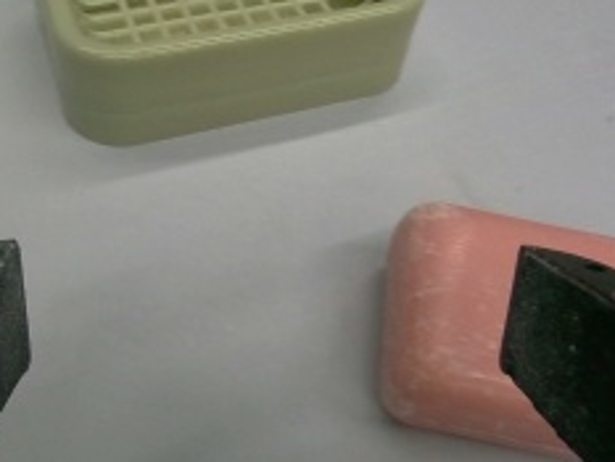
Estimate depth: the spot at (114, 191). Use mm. approx. 166 millimeters
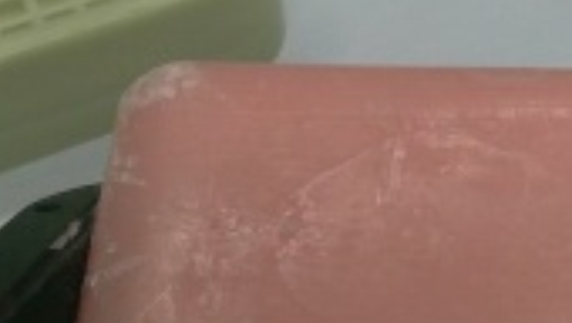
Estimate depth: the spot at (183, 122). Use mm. approx. 81 millimeters
